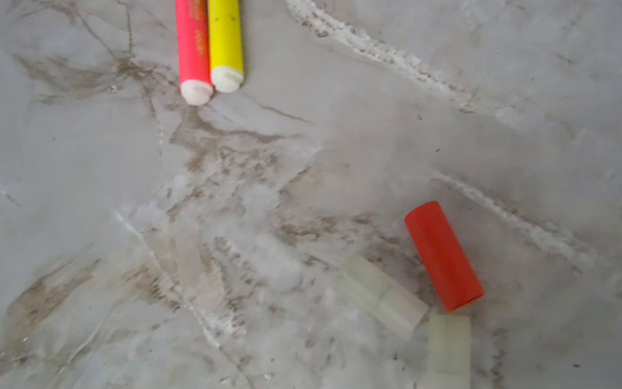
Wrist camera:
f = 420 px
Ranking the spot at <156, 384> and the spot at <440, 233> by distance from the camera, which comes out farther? The spot at <156, 384>.
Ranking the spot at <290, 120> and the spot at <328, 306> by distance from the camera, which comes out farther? The spot at <290, 120>.
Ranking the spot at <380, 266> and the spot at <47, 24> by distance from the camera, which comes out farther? The spot at <47, 24>.
